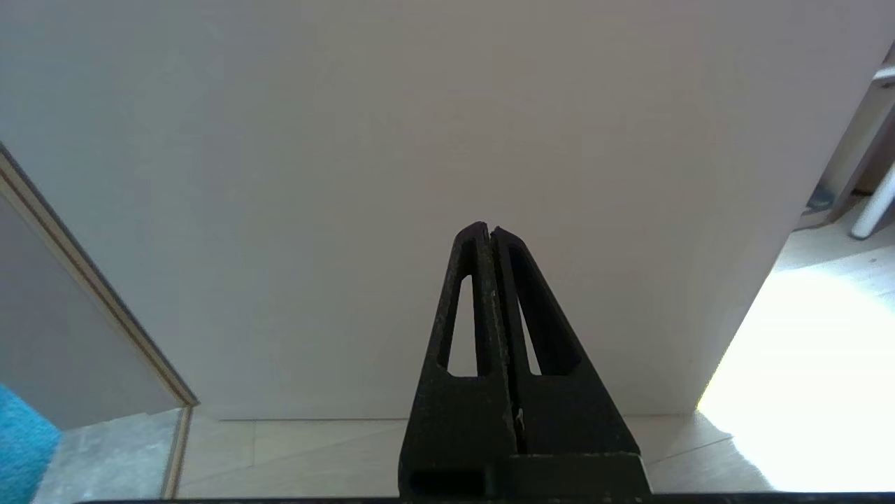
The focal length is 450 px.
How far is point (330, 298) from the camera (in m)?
0.647
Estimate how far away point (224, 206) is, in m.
0.545
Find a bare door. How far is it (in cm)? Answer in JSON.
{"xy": [448, 139], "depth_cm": 48.3}
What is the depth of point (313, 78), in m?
0.442
